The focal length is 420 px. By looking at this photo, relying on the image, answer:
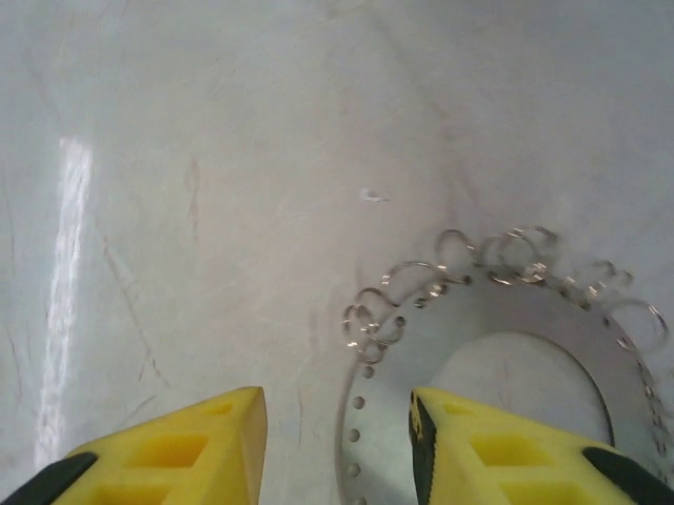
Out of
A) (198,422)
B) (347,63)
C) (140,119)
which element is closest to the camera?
(198,422)

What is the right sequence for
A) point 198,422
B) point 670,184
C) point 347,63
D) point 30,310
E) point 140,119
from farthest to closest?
1. point 670,184
2. point 347,63
3. point 140,119
4. point 30,310
5. point 198,422

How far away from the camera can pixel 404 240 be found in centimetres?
17.1

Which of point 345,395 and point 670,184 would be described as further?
point 670,184

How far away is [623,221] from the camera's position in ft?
0.644

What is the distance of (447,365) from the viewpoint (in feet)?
0.534

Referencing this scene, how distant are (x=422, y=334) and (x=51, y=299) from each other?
134 mm

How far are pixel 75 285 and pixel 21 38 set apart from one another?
0.324 feet

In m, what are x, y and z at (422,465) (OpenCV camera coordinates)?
(0.018, 0.043, 0.084)

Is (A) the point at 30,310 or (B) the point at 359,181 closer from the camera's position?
(A) the point at 30,310

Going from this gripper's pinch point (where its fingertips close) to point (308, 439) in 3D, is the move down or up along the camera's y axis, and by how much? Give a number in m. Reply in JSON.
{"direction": "down", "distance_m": 0.031}

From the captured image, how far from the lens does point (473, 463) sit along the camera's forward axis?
0.061 metres

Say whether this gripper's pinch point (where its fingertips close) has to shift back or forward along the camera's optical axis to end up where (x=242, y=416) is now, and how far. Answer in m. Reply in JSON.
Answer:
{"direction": "back", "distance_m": 0.017}

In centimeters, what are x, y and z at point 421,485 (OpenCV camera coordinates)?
(1.9, 4.8, 8.6)

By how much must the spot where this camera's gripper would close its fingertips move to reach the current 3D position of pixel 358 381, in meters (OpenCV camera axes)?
(0.008, 0.013, 0.062)

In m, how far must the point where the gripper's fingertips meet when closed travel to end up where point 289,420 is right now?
0.061

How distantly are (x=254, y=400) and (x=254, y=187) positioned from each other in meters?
0.098

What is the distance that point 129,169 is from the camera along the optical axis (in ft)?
0.505

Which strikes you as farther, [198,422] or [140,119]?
[140,119]

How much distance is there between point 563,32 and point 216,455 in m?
0.254

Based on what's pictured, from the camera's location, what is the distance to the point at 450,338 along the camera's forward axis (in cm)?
16.5

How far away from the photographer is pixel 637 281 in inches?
7.49

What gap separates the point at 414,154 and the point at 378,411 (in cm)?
10.8

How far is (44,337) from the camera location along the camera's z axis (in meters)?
0.136

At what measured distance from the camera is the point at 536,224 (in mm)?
186

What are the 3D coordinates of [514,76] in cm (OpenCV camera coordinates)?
(9.0, -8.7, 20.2)

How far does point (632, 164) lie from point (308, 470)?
0.684ft
